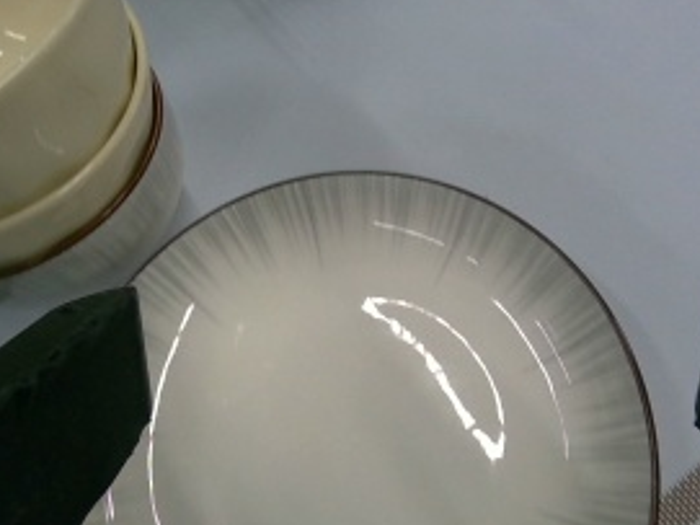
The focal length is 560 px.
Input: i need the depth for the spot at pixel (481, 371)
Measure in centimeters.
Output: The spot at pixel (481, 371) sits about 19 centimeters away.
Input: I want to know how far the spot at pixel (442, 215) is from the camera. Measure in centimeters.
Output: Roughly 20 centimeters from the viewpoint.
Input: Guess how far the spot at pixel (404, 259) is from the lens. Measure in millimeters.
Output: That's 213 millimeters.
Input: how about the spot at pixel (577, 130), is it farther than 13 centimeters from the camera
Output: Yep
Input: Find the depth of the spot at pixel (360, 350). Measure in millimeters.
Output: Estimated at 207 millimeters.
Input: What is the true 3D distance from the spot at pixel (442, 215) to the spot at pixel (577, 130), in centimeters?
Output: Straight line: 10 centimeters.
